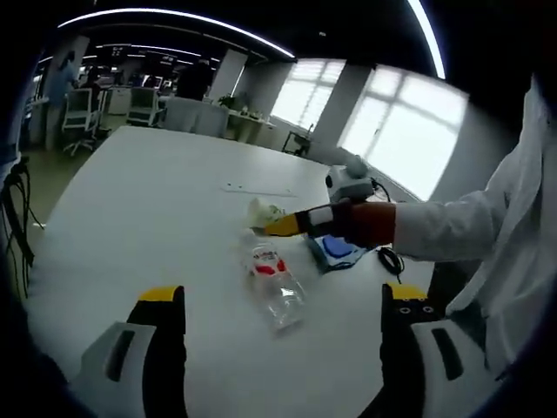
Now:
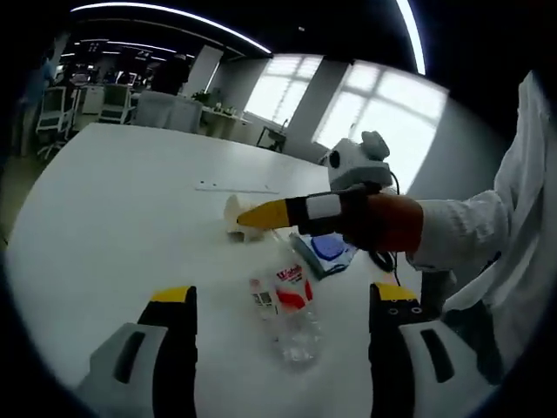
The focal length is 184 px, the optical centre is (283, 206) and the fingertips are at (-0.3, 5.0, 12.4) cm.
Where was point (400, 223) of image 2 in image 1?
[377, 223]
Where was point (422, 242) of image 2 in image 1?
[396, 237]
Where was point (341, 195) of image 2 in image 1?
[333, 207]
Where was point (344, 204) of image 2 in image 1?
[334, 213]
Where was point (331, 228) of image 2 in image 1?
[326, 231]
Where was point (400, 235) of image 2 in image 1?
[378, 232]
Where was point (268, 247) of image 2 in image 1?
[283, 242]
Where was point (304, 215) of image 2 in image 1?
[308, 223]
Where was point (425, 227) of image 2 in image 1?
[398, 225]
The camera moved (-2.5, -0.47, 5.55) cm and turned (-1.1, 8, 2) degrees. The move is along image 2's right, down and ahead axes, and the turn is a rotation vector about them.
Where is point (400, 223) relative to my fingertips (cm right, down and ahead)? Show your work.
Same point in image 1: (377, 223)
Lens distortion: too large to triangulate
Estimated depth ≈ 17.3 cm
Right of the camera ≈ 13.0 cm
Down from the camera ≈ 1.9 cm
From the fingertips = (right, down, depth) - fingertips = (13.0, 1.9, 17.3) - (-0.3, 5.0, 12.4) = (13.3, -3.1, 4.9) cm
If I closed now, would that point be between the fingertips? no
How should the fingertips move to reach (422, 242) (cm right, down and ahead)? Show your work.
Same point in image 1: (396, 237)
Lens distortion: too large to triangulate
Estimated depth ≈ 16.6 cm
Right of the camera ≈ 16.2 cm
Down from the camera ≈ 4.2 cm
From the fingertips = (right, down, depth) - fingertips = (16.2, 4.2, 16.6) - (-0.3, 5.0, 12.4) = (16.5, -0.8, 4.2) cm
If I closed now, would that point be between the fingertips? no
